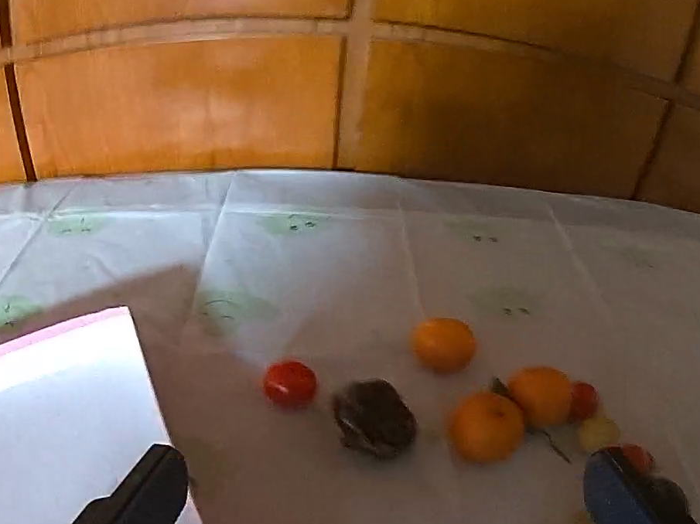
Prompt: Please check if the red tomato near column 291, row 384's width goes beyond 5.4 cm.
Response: no

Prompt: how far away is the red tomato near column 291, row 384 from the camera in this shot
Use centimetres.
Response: 24.9 cm

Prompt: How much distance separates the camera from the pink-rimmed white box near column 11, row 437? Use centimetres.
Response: 20.5 cm

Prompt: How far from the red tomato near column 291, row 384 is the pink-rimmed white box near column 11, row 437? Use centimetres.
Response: 17.6 cm

